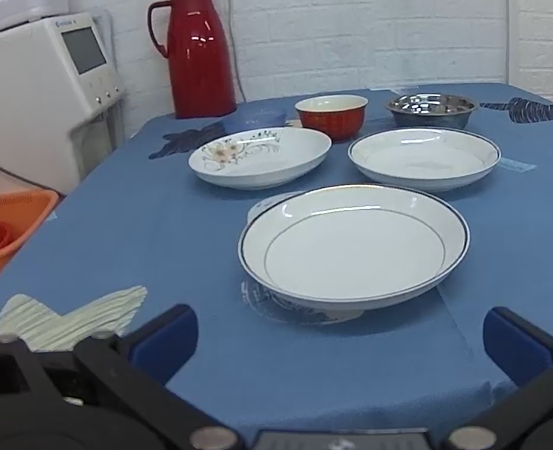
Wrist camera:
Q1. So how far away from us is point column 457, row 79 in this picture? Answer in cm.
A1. It's roughly 98.0 cm from the lens.

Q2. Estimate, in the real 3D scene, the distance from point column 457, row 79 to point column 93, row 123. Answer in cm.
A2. About 87.1 cm.

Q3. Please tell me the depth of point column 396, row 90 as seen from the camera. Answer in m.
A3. About 0.952 m from the camera.

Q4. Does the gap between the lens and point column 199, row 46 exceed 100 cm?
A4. No.

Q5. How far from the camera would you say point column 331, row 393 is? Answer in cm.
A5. Maybe 23.9 cm.

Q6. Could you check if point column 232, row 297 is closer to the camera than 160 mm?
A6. No.

